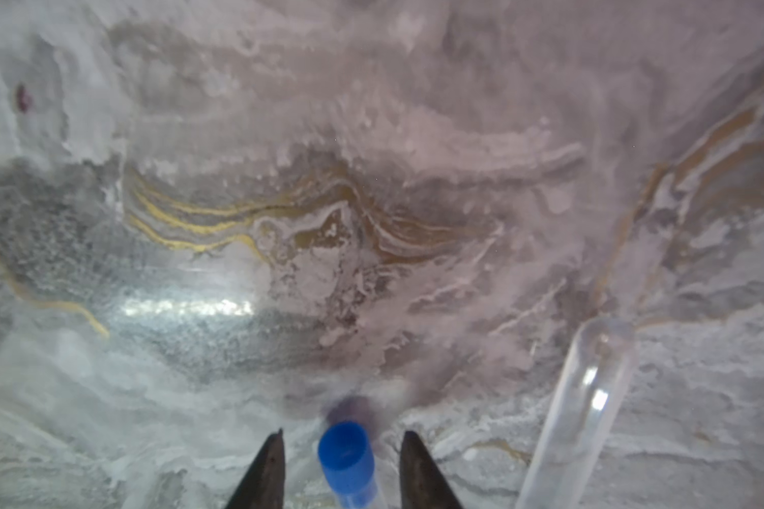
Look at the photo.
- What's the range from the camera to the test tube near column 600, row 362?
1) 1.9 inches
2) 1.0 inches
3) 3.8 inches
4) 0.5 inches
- 3) 3.8 inches
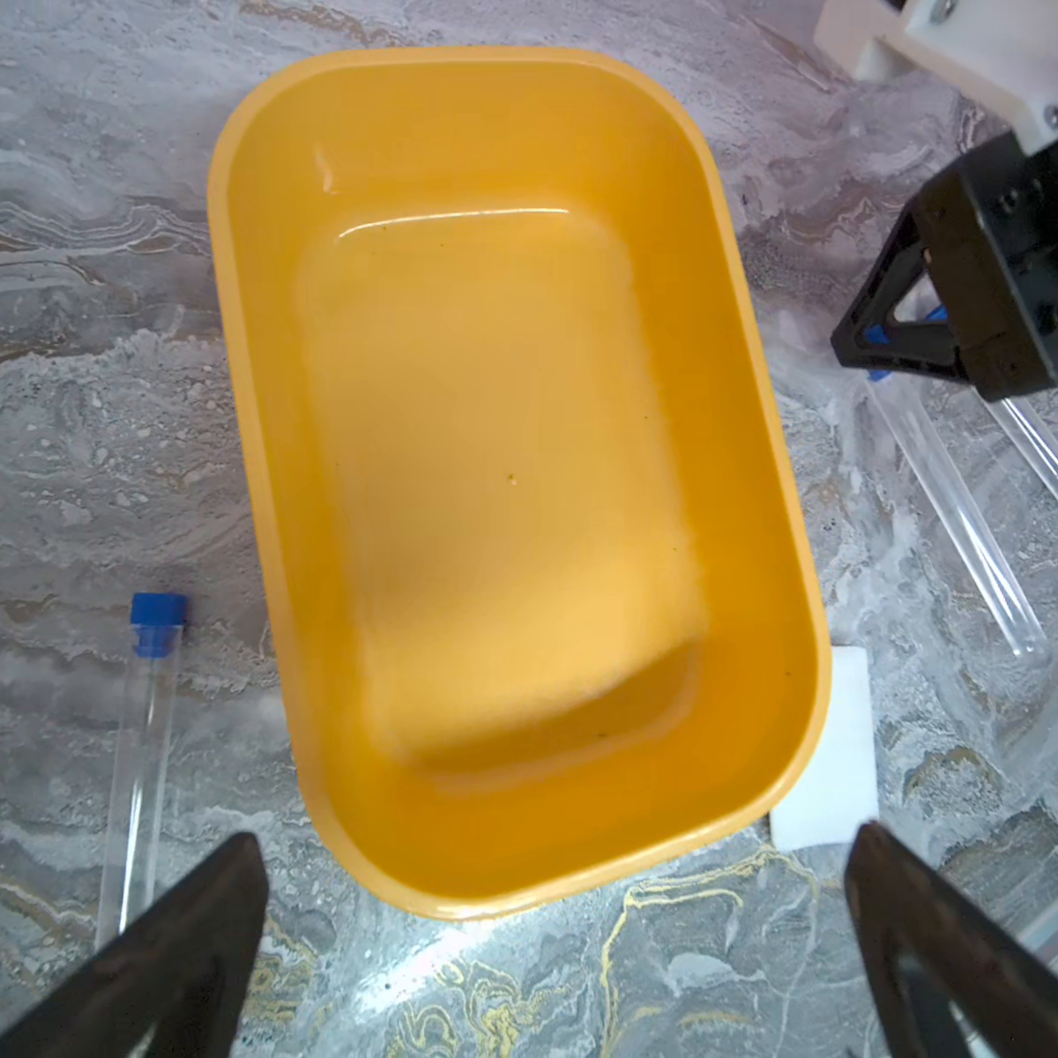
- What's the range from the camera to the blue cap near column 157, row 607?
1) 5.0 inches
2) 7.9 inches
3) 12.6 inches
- 2) 7.9 inches
